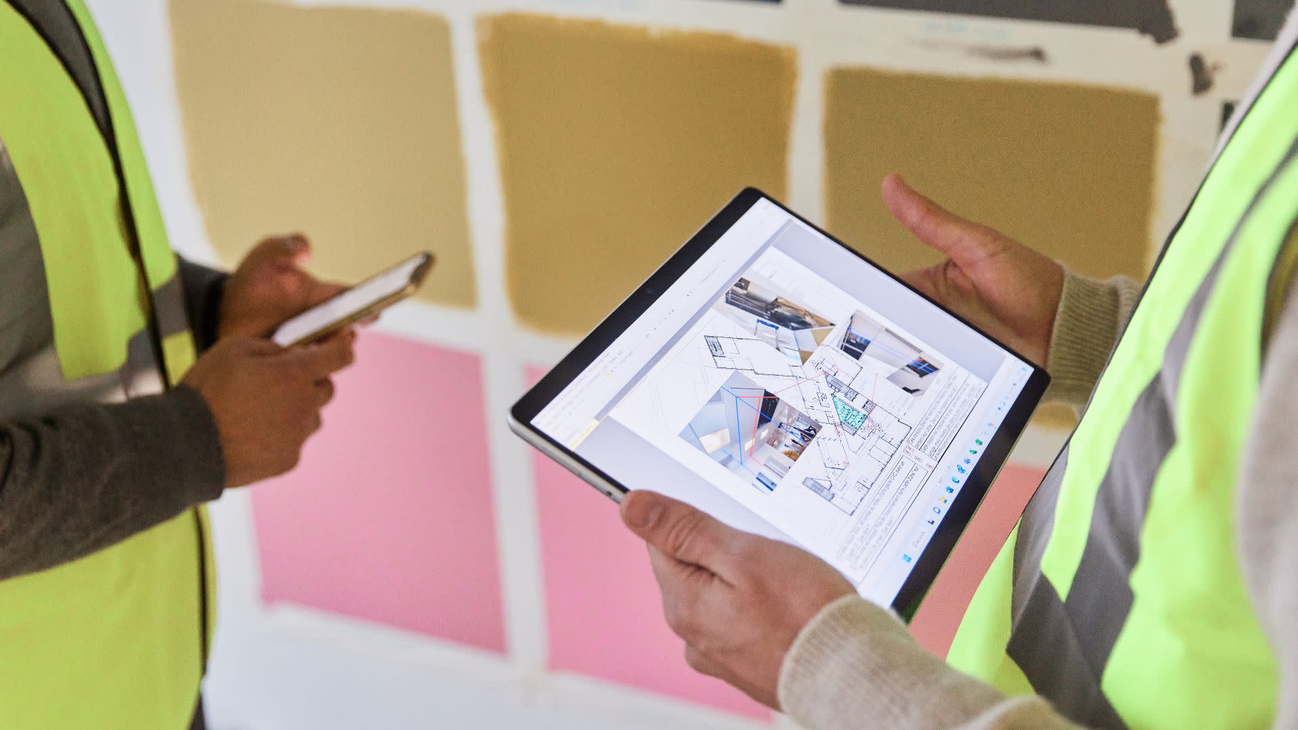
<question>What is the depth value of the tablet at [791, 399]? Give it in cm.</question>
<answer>81.2 cm</answer>
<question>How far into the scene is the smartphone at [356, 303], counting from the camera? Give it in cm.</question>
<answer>99.3 cm</answer>
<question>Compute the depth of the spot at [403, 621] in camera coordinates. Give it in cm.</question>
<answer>138.2 cm</answer>
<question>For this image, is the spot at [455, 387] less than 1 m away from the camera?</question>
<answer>no</answer>
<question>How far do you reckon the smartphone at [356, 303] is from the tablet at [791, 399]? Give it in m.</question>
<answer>0.354 m</answer>
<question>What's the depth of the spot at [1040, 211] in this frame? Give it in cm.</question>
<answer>98.2 cm</answer>
